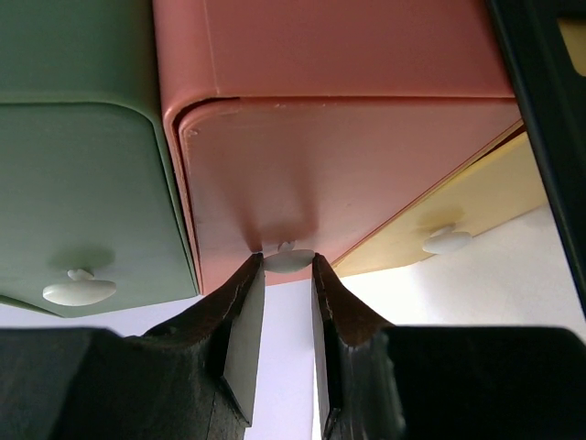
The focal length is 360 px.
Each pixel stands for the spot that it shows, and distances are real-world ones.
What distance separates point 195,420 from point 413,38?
0.08 m

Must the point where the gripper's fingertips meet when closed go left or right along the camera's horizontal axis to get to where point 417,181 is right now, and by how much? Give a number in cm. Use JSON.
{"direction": "right", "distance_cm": 3.9}

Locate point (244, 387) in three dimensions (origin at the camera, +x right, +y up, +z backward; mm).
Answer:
(-15, -46, -98)

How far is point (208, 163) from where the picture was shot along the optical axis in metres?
0.07

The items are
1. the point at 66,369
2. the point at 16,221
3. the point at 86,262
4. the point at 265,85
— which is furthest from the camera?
the point at 86,262

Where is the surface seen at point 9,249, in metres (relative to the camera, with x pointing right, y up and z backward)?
(-0.081, -0.009, -0.098)

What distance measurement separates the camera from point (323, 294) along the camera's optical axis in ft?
0.32

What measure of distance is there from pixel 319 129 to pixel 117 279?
0.12m

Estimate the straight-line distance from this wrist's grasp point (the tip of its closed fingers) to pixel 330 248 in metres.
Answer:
0.02

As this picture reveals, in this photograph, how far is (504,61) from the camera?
2.71 inches

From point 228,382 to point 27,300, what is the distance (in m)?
0.12

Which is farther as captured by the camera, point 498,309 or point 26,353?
point 498,309

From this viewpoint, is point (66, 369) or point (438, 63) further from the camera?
point (438, 63)

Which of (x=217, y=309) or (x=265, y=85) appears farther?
(x=217, y=309)

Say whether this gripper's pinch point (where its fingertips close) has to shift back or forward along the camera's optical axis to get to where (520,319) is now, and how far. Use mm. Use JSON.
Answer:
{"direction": "forward", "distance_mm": 23}

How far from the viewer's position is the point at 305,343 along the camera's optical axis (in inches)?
19.81

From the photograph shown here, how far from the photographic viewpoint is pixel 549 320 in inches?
6.19

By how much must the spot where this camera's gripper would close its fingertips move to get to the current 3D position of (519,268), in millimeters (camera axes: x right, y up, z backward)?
(110, -5, -20)

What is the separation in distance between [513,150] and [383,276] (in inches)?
8.67

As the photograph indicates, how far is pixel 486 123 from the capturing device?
0.248ft

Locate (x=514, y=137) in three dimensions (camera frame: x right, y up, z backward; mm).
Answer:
(52, 20, -87)

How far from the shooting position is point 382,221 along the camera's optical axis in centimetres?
13.7

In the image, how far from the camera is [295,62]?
0.06m

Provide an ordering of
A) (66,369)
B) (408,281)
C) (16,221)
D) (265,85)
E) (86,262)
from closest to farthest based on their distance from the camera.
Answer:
(66,369) < (265,85) < (16,221) < (86,262) < (408,281)

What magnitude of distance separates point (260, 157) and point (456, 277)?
18.1 centimetres

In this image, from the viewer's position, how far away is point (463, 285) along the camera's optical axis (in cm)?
20.9

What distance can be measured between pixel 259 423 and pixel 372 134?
1.825 ft
